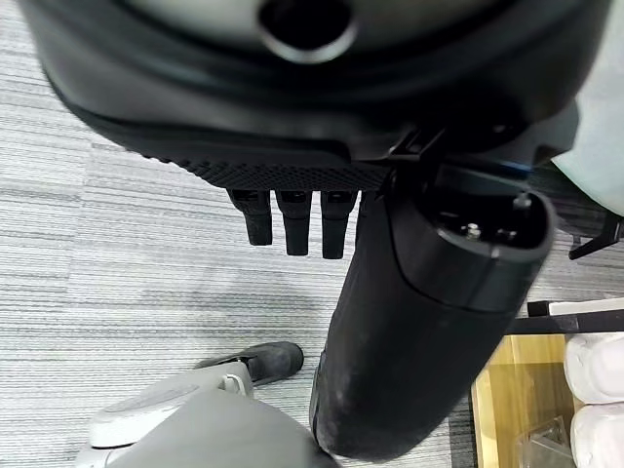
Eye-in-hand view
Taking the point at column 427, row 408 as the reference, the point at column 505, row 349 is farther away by 0.435 metres.
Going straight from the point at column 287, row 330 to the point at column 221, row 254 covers 0.180 metres.
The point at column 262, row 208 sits 0.143 metres from the camera.
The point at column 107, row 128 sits 0.054 metres from the camera.
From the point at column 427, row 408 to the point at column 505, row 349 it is 0.536 metres.
